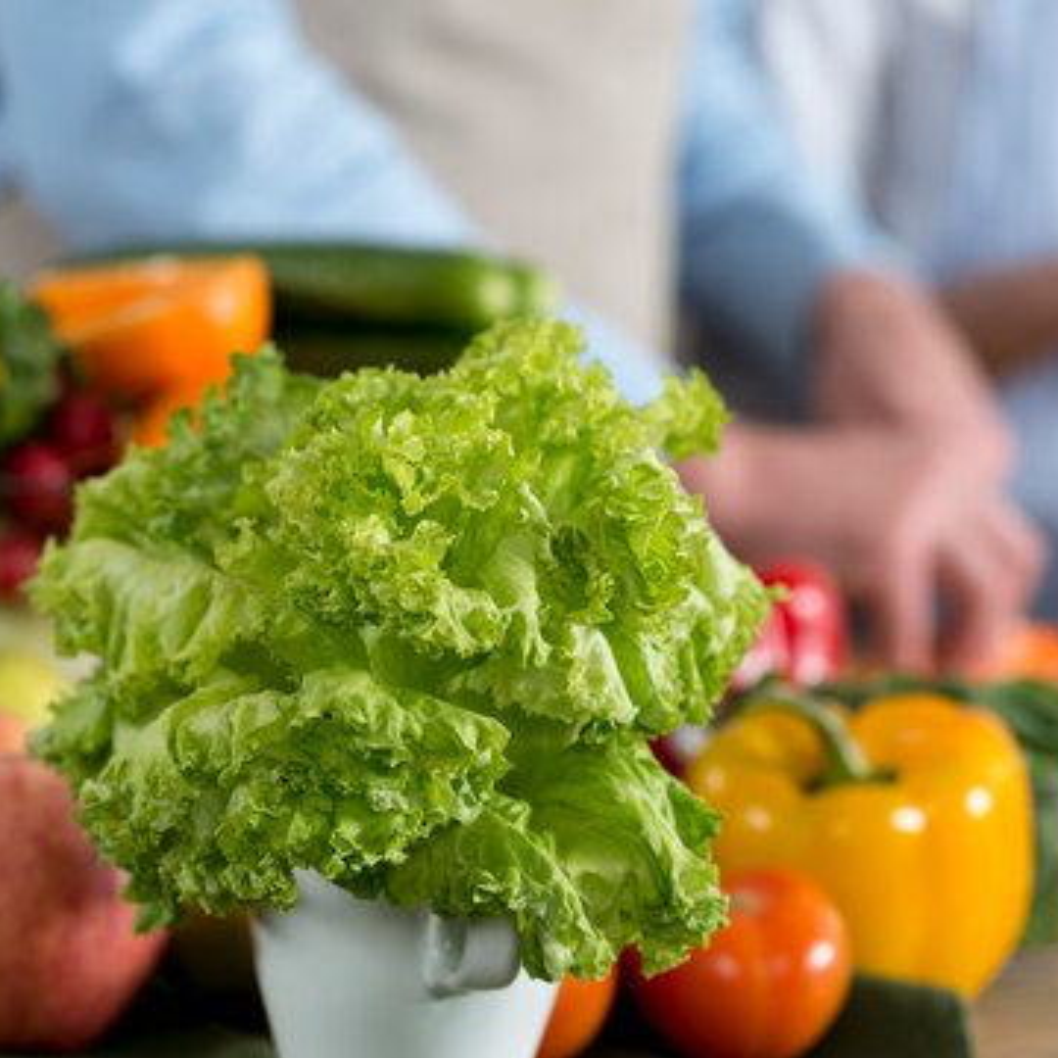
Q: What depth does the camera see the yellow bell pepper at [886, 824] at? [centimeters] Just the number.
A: 128
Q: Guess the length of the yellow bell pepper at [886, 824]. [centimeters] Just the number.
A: 11
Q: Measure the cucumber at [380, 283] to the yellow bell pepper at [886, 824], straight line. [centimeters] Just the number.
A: 41
